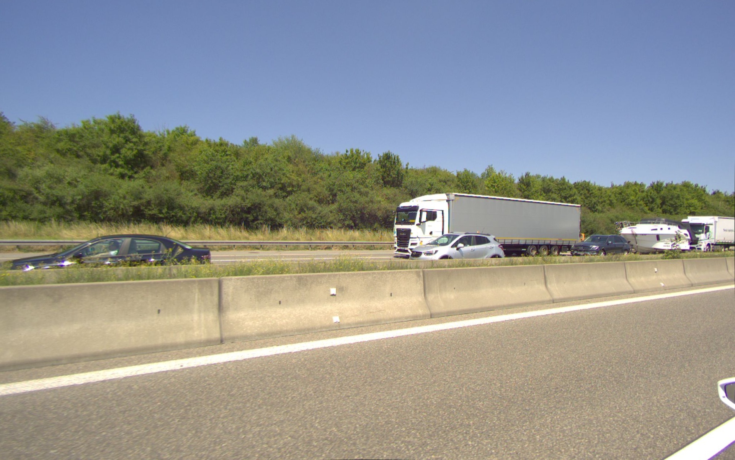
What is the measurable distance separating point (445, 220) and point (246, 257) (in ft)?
59.5

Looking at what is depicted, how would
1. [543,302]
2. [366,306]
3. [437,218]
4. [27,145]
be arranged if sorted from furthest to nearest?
1. [27,145]
2. [437,218]
3. [543,302]
4. [366,306]

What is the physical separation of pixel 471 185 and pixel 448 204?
33986 millimetres

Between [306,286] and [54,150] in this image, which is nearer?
[306,286]

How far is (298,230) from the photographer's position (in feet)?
114

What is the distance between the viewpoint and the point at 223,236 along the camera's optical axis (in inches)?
1193

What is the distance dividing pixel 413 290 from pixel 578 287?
4.85 m

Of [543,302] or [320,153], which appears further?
[320,153]

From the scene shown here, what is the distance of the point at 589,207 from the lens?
7044 centimetres

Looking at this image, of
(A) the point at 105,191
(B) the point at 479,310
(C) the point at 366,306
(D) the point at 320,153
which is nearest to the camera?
(C) the point at 366,306

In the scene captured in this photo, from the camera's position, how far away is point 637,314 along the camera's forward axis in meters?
6.96

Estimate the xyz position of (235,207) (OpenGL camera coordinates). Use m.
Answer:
(-12.25, 2.21, -34.28)

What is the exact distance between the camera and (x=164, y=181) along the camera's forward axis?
32059 mm

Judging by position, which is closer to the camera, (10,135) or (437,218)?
(437,218)

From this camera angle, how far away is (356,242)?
111ft

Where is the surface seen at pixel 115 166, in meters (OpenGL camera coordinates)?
(-22.49, 5.64, -33.28)

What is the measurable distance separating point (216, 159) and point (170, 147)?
27.3ft

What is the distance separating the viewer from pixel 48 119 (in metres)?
39.6

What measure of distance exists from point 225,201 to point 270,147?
48.6 ft

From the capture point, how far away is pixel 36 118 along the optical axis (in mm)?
38907

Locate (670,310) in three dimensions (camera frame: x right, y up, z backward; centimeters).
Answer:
(599, -149, -753)

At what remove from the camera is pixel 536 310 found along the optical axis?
7.22 m

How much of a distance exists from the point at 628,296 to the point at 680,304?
3.57 feet
